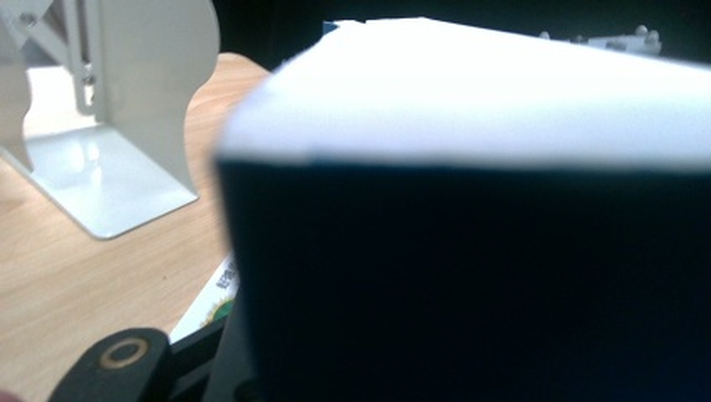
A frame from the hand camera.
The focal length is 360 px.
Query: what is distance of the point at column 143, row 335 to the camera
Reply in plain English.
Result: Along the camera's viewing axis, the point at column 143, row 335 is 0.065 meters out.
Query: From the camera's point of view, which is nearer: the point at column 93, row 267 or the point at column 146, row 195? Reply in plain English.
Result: Depth-wise, of the point at column 93, row 267 and the point at column 146, row 195, the nearer is the point at column 93, row 267.
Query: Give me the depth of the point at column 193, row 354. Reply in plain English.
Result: The point at column 193, row 354 sits 0.072 meters from the camera.
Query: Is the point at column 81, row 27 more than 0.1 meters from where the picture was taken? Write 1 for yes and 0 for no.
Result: 1
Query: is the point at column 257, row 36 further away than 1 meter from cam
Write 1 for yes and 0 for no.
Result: 1
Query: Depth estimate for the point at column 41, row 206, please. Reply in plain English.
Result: The range from the camera to the point at column 41, row 206 is 0.263 meters.
